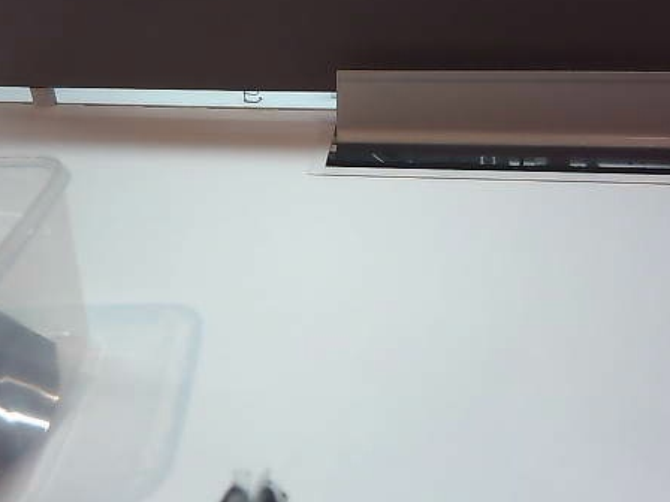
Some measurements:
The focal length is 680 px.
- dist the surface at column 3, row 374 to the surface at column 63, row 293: 54 mm
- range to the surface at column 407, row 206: 505 mm
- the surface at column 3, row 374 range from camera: 294 mm
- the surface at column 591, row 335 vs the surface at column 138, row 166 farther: the surface at column 138, row 166
